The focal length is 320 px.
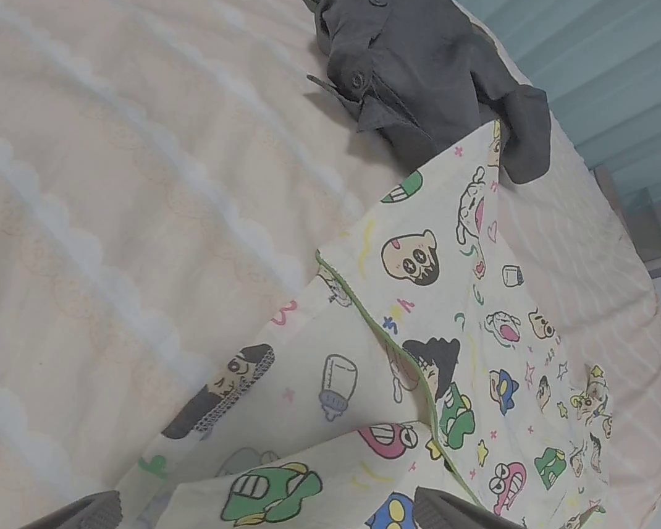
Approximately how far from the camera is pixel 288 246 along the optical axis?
0.186 metres

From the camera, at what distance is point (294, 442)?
144 mm

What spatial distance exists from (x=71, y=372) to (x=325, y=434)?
130 mm

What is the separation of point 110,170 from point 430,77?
0.217 m

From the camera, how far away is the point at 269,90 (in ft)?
0.758

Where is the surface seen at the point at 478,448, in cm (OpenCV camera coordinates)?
(12.2, 13.6, 21.6)

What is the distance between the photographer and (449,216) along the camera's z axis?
0.781 feet

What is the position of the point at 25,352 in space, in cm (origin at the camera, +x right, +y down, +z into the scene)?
(-12.9, 3.1, 9.3)

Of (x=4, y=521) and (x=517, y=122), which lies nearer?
(x=4, y=521)

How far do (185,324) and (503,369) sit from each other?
0.261m

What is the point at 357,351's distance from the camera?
184 mm

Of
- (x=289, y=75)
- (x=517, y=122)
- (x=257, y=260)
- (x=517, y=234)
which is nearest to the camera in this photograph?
(x=257, y=260)

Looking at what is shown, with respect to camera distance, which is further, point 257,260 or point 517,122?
point 517,122

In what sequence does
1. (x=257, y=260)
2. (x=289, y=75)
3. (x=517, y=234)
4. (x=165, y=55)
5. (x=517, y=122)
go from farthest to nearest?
(x=517, y=234) → (x=517, y=122) → (x=289, y=75) → (x=165, y=55) → (x=257, y=260)

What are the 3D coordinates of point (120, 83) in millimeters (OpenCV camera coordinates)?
(-125, -124, 169)

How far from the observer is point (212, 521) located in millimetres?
101

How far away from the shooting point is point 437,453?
0.191 metres

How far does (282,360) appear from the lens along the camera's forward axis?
157 mm

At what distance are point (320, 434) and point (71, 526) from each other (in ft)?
0.420

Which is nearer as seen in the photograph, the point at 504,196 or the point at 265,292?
the point at 265,292

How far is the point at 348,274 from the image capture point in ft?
0.644

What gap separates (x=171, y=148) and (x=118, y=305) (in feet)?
0.323

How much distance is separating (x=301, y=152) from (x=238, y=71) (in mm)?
83
